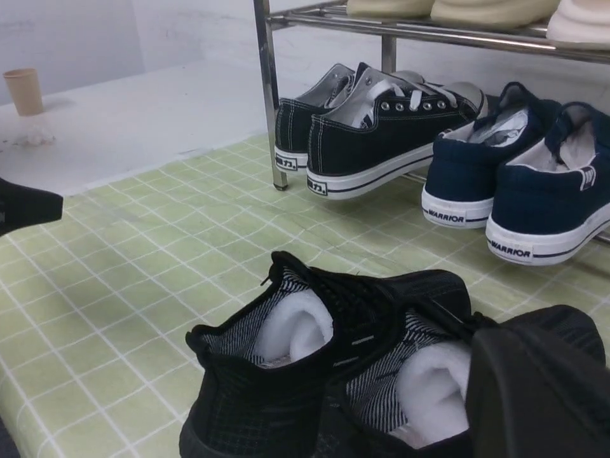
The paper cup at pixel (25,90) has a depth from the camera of 1246 mm.
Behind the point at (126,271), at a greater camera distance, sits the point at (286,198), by 140 mm.
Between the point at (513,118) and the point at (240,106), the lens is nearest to the point at (513,118).
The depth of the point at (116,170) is 944 mm.
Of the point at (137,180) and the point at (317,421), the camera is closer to the point at (317,421).
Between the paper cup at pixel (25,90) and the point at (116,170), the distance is 472 mm.
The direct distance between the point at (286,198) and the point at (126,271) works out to 234 mm.
